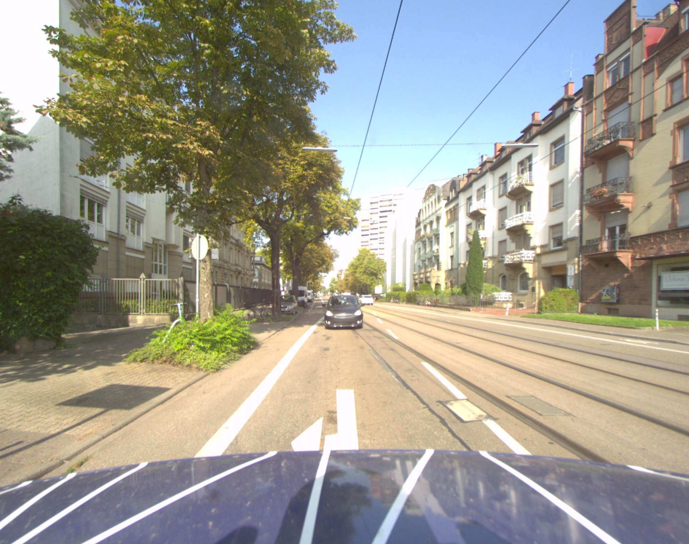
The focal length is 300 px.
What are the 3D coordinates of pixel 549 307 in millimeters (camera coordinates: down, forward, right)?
(2684, 23024, 14883)

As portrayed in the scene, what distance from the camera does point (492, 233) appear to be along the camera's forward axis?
118 ft

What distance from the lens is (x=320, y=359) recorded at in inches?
295

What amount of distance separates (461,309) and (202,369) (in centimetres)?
2716

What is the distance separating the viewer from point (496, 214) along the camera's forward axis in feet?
117

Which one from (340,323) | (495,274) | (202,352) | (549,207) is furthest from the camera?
(495,274)

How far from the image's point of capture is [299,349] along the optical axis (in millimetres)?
8988

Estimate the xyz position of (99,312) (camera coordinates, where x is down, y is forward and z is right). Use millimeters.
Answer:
(1930, 13826, -11796)

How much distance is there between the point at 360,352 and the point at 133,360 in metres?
5.42

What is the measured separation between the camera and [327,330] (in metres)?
13.4

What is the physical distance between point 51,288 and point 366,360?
7369mm

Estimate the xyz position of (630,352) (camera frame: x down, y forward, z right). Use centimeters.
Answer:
(243, 943, 848)

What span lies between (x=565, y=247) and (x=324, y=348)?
24963mm

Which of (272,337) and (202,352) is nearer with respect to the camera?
(202,352)

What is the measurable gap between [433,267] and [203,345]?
150 ft

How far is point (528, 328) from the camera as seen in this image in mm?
15497

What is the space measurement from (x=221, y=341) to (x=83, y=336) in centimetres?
817

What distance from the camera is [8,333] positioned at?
234 inches

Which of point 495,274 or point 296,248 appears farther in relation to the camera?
point 495,274

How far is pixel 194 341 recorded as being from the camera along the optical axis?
657cm

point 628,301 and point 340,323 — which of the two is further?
point 628,301

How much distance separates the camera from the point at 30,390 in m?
4.55

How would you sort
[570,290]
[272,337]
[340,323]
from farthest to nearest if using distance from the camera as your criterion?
[570,290] → [340,323] → [272,337]
